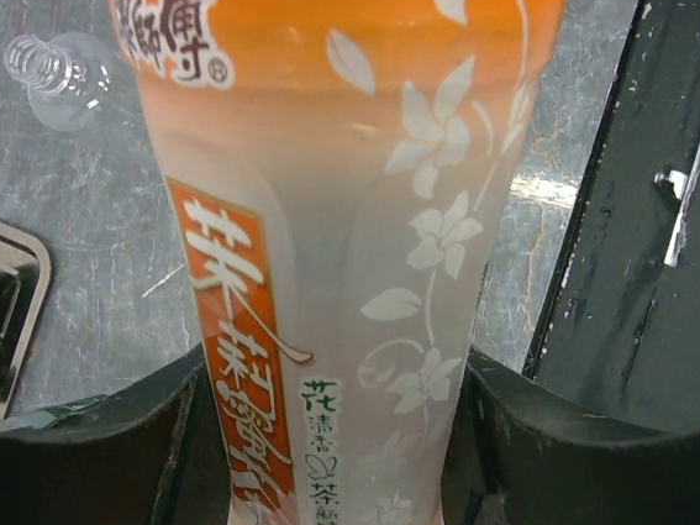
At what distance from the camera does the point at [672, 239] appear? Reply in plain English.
Around 34.2 centimeters.
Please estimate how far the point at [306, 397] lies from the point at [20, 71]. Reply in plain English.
30.9 centimeters
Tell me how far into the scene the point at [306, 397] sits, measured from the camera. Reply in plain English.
About 7.7 centimeters from the camera.
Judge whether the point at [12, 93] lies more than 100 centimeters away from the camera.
nope
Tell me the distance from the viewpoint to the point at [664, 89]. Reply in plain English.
Maybe 35.1 centimeters.
